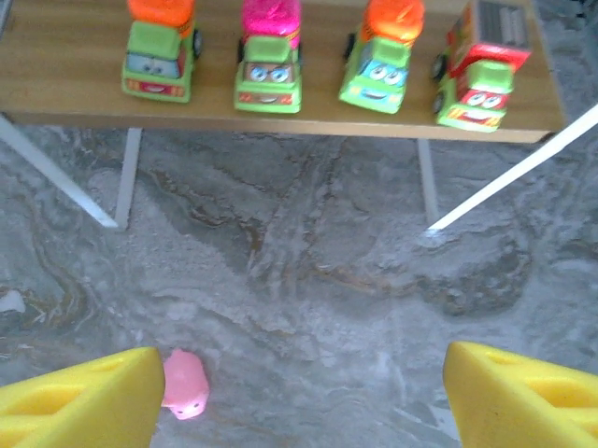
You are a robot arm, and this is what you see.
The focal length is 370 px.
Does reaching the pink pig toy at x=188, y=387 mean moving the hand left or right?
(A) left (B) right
(A) left
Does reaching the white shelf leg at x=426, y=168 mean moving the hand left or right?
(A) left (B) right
(B) right
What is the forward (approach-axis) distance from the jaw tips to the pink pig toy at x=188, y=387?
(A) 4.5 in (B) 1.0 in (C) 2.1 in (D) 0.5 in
(A) 4.5 in
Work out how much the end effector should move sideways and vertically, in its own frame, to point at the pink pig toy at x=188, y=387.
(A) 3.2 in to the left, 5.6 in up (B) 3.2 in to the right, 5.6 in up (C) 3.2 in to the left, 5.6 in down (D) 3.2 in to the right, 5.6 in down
(C) 3.2 in to the left, 5.6 in down
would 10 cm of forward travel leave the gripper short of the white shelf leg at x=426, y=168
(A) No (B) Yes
(B) Yes
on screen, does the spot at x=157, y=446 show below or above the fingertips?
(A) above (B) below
(B) below
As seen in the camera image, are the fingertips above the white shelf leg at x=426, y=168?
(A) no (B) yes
(A) no
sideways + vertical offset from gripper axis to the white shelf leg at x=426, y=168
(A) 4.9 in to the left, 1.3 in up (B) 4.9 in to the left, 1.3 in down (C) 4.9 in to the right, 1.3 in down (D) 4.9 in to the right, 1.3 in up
(C) 4.9 in to the right, 1.3 in down
